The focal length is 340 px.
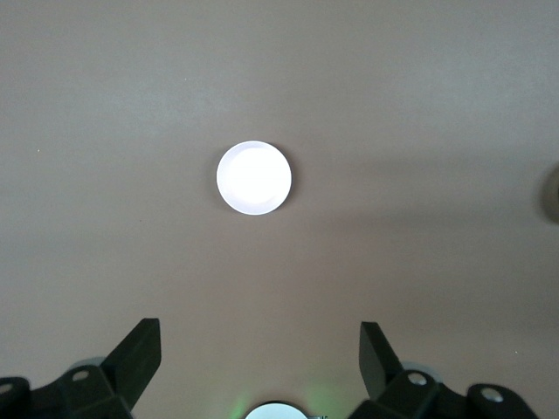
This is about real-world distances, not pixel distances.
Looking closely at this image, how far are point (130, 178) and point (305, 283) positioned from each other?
1.195ft

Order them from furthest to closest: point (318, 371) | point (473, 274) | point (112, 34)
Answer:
point (318, 371), point (473, 274), point (112, 34)

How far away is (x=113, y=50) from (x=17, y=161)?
0.260 m

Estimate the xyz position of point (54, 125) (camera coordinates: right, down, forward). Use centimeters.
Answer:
(-38.8, -15.0, 57.1)

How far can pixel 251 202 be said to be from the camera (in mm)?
588

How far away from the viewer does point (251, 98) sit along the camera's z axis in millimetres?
558

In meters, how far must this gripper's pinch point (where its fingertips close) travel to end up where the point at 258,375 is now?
0.574

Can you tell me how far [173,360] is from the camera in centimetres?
66.9

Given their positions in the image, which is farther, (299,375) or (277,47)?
(299,375)

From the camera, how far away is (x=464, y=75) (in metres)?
0.544

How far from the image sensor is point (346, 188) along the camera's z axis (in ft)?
1.931

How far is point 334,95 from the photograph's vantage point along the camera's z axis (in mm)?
555

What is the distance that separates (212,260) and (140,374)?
0.496m

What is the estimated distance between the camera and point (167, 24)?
0.534 m

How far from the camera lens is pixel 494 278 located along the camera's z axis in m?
0.620

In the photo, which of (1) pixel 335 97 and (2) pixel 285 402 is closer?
(1) pixel 335 97

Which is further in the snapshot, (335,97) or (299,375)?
(299,375)

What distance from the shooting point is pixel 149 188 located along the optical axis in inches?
23.37

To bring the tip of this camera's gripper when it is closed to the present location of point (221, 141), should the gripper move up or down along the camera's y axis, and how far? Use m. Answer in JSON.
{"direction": "up", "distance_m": 0.184}

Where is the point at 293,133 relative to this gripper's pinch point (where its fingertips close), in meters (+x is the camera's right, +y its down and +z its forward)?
(0.030, -0.197, 0.406)

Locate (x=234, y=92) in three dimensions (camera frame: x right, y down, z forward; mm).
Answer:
(-79, -200, 556)

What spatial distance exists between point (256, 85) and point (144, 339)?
19.41 inches

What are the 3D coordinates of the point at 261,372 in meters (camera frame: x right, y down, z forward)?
(-0.041, 0.317, 0.671)

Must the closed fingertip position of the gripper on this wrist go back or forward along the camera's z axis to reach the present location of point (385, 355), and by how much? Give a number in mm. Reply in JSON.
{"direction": "back", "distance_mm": 43}

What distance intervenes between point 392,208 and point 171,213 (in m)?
0.391

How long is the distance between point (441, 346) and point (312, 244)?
12.86 inches

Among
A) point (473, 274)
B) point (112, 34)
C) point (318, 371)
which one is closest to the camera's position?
point (112, 34)
